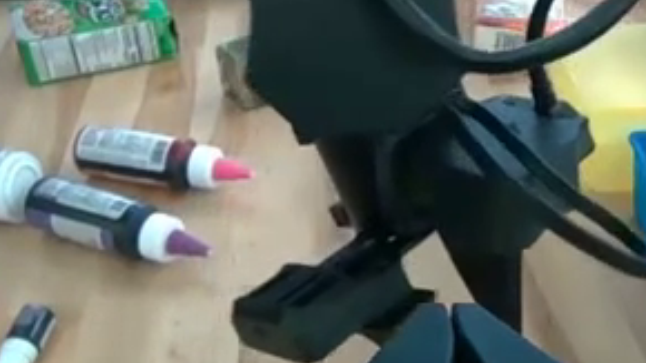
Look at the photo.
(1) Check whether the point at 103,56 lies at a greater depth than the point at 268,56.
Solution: yep
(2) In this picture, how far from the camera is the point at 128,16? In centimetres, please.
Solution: 62.4 centimetres or so.
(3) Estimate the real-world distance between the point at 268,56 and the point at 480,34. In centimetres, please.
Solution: That's roughly 43.2 centimetres.
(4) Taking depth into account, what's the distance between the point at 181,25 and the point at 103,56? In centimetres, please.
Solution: It's about 9.6 centimetres.
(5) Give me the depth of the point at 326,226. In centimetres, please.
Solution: Roughly 47.1 centimetres from the viewpoint.
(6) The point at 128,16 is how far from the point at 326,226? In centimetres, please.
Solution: Around 27.8 centimetres.
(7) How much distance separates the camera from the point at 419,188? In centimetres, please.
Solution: Approximately 27.3 centimetres.
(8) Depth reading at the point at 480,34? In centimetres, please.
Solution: 60.0 centimetres.
